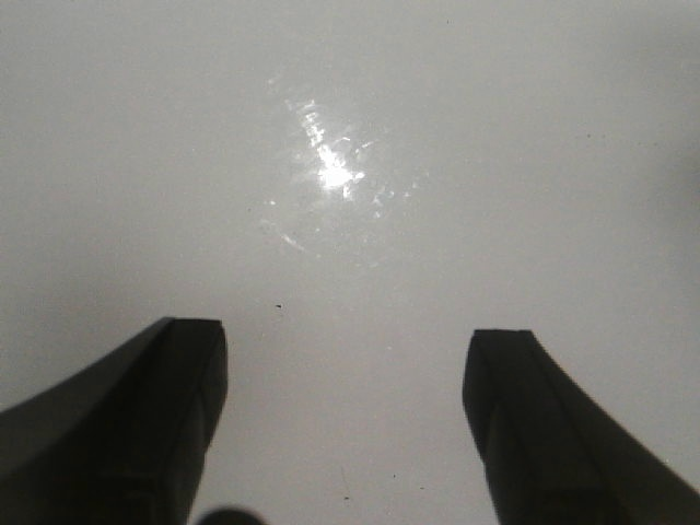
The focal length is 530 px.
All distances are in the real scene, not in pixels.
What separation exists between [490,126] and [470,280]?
11.3cm

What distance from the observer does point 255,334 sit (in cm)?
32.6

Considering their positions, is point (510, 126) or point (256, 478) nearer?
point (256, 478)

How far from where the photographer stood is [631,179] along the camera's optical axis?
0.349 meters

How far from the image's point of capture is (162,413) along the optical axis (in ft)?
0.277

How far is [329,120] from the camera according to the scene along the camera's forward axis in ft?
1.251

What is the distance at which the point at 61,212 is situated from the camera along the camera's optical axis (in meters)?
0.366

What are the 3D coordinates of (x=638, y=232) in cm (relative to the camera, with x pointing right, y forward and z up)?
(17.8, 33.5, 0.4)

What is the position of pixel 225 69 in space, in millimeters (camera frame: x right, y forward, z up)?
(-94, 405, 127)

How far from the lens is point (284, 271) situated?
0.340 m

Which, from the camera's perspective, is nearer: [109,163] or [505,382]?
[505,382]

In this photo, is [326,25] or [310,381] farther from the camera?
[326,25]

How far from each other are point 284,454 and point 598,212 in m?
0.240

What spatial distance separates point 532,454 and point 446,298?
9.97 inches

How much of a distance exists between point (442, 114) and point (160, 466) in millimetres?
337

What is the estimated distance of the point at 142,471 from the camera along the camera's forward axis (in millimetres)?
74

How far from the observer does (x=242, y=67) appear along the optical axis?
40.5 cm

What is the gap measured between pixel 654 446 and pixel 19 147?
45.0cm

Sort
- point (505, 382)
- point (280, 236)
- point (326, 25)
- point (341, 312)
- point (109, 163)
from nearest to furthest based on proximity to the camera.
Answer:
point (505, 382)
point (341, 312)
point (280, 236)
point (109, 163)
point (326, 25)

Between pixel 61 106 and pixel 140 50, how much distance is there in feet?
0.236

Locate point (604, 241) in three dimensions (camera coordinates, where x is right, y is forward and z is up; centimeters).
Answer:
(15.7, 33.4, -0.2)

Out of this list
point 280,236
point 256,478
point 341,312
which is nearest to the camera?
point 256,478

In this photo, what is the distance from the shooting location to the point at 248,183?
0.366m
